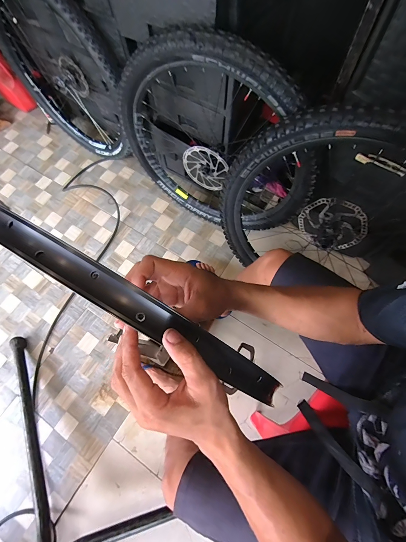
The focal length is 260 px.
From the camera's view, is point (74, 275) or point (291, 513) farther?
point (291, 513)

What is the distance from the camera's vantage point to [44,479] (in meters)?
0.879

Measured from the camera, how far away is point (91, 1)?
2.530ft

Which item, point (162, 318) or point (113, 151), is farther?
point (113, 151)

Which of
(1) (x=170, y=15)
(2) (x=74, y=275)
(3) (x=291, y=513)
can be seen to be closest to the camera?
(2) (x=74, y=275)

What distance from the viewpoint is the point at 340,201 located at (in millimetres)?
726

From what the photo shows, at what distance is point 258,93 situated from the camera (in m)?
0.620

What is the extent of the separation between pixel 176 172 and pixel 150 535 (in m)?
1.373

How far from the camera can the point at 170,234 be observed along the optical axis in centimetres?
121.1

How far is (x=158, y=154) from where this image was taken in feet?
3.926

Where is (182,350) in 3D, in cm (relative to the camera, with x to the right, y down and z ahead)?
(-2.0, 7.5, 25.2)

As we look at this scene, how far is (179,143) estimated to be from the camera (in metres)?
1.031

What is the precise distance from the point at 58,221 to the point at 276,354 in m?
1.142

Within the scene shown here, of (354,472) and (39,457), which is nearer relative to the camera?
(354,472)

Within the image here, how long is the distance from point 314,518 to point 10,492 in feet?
3.708

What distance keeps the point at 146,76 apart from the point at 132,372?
0.788 metres

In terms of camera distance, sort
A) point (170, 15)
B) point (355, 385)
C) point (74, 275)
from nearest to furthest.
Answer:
point (74, 275) → point (355, 385) → point (170, 15)

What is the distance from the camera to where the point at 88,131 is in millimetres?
1454

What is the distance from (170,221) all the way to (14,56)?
951 mm

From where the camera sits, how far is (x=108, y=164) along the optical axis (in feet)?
4.811

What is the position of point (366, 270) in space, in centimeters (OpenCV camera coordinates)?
(65.0, -0.4, 102.6)

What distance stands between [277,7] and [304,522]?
3.740 feet

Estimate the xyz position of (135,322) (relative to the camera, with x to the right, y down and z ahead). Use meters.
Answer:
(-0.066, 0.050, 0.261)
